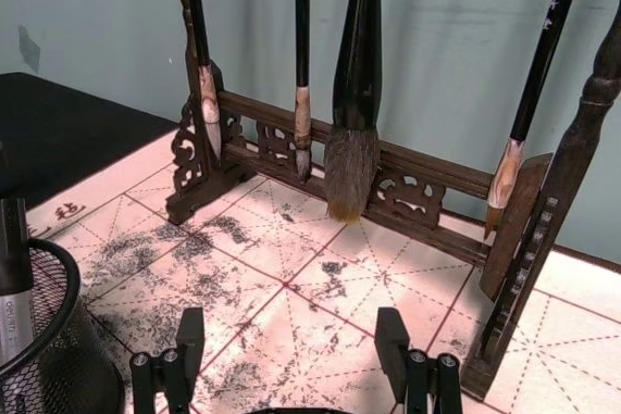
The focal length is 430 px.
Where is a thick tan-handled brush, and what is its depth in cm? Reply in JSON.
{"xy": [351, 153], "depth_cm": 23.0}
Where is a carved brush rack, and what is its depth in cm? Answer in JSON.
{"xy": [417, 179], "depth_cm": 24.3}
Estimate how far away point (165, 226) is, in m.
0.36
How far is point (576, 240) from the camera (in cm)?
30.5
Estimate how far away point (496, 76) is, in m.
0.30
